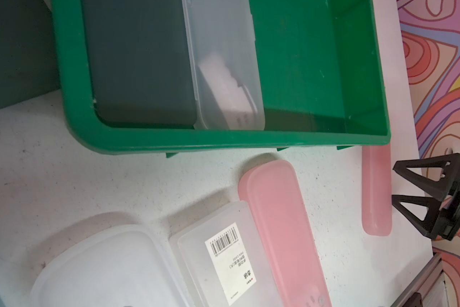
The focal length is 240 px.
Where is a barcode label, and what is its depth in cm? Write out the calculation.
Pixel: (226, 248)
Edges: (220, 232), (243, 293)
Size in pixels = sqrt((243 - 220)^2 + (293 - 232)^2) = 65 px
Actual size: about 5.5 cm
Depth = focal length * actual size / size in pixels = 240 * 5.5 / 65 = 20.3 cm
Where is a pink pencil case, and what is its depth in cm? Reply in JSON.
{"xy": [268, 185], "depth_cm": 24.8}
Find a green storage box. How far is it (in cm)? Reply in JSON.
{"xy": [312, 11], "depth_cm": 34.8}
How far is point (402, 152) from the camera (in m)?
0.535
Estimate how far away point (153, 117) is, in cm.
16.6
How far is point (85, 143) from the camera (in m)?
0.115
